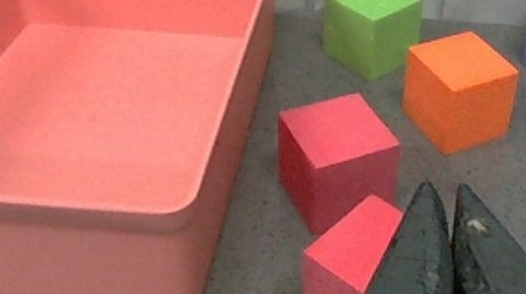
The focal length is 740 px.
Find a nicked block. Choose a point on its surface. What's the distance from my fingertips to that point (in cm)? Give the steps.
Where the fingertips would meet: at (440, 209), depth ≈ 10.2 cm
Nicked block: at (373, 17), depth ≈ 59.9 cm
Forward = object depth - fingertip depth = 59.9 - 10.2 = 49.7 cm
Right of the fingertips ≈ -0.4 cm
Down from the fingertips ≈ -6.5 cm
Straight-line distance = sqrt(forward^2 + right^2 + down^2) = sqrt(49.7^2 + (-0.4)^2 + (-6.5)^2) = 50.1 cm
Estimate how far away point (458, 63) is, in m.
0.543
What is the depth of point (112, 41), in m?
0.652
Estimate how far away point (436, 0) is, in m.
0.726
